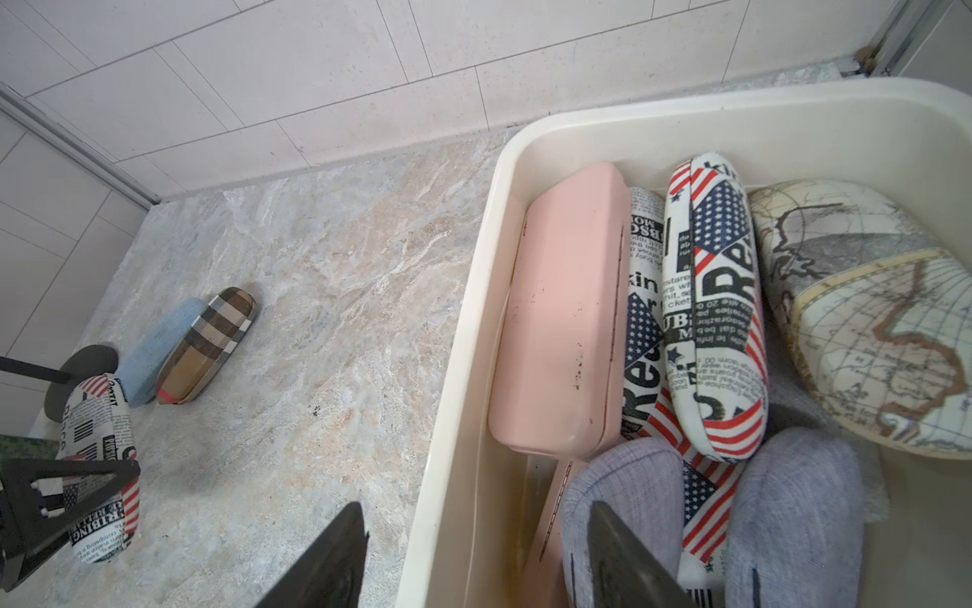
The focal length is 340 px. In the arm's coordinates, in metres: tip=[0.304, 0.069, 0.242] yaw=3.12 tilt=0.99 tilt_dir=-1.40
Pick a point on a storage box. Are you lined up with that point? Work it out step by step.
Storage box: pixel (735, 100)
Where the gripper would land, going straight down: (537, 519)
Error right in the picture: about 0.144 m
Error up in the picture: about 0.200 m
Picture right, in the arm's axes = (cos(yaw), sin(yaw)) = (cos(3.12), sin(3.12)) = (-1.000, 0.022)
Picture up, in the arm's axes = (-sin(yaw), cos(yaw)) = (-0.022, -1.000)
Move = error right * picture right + error up * picture up = 0.144 * (-1.000, 0.022) + 0.200 * (-0.022, -1.000) = (-0.148, -0.197) m
Target = tip + move = (0.304, 0.069) + (-0.148, -0.197) = (0.156, -0.128) m
Distance to move = sqrt((-0.148)^2 + (-0.197)^2) = 0.246 m
Lined up (within 0.02 m)? 0.246 >= 0.02, so no
